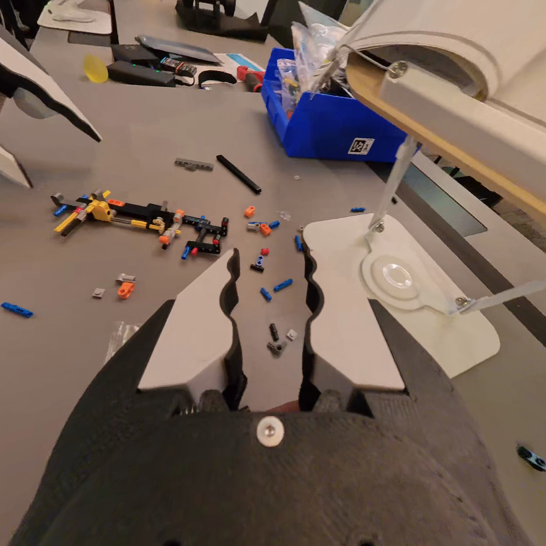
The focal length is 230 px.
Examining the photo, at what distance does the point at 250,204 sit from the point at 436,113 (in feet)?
0.737

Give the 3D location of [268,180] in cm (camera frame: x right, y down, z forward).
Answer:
(-0.7, -14.8, 36.6)

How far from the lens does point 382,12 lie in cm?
17.5

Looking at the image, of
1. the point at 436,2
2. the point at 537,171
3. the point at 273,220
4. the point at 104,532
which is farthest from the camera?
the point at 273,220

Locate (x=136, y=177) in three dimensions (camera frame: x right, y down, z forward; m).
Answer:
(-0.188, -0.132, 0.316)

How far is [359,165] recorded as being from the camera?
442 millimetres

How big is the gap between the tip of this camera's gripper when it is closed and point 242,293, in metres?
0.102

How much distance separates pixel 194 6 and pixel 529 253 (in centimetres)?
119.9

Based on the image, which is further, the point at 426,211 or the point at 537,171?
the point at 426,211

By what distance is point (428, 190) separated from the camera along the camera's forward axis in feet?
1.427

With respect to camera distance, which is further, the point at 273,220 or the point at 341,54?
the point at 273,220

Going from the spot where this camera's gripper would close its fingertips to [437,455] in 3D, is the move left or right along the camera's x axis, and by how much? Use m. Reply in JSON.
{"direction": "right", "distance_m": 0.035}

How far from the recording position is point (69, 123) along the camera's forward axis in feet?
1.176

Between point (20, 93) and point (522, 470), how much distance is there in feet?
1.965

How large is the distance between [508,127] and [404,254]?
202 millimetres

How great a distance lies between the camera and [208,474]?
0.043m

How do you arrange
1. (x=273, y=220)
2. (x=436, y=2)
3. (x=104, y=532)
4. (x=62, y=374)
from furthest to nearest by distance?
(x=273, y=220), (x=62, y=374), (x=436, y=2), (x=104, y=532)

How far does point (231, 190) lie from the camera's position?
0.335 meters

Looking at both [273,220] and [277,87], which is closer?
[273,220]

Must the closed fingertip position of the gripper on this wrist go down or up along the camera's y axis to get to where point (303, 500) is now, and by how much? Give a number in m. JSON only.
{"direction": "down", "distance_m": 0.055}

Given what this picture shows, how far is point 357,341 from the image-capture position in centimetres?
7.5

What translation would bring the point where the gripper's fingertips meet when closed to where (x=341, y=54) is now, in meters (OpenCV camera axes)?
(0.058, -0.173, 0.044)

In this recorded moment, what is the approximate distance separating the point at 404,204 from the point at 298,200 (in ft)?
0.631

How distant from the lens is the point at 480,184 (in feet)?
5.280

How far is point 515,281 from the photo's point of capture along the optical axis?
0.328 meters

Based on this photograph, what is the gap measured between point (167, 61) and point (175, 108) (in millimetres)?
272

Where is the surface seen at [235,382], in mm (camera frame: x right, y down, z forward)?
(-31, 91, 190)
